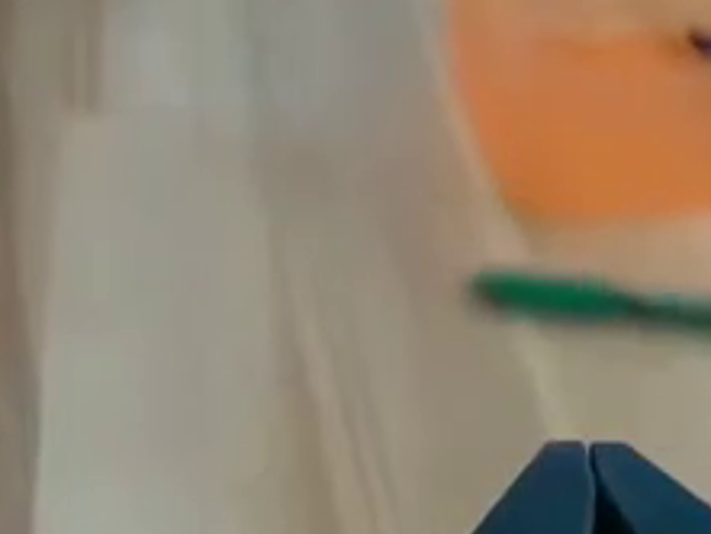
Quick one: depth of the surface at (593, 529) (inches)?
3.2 in.
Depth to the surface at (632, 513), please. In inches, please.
3.3 in.
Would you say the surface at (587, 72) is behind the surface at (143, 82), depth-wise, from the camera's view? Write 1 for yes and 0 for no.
0
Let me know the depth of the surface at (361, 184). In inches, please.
13.9 in.
